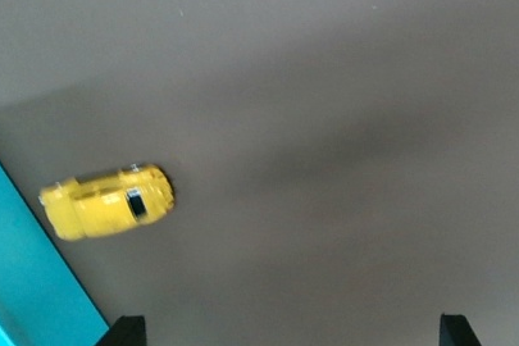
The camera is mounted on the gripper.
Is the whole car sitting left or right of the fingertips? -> left
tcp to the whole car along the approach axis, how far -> about 229 mm
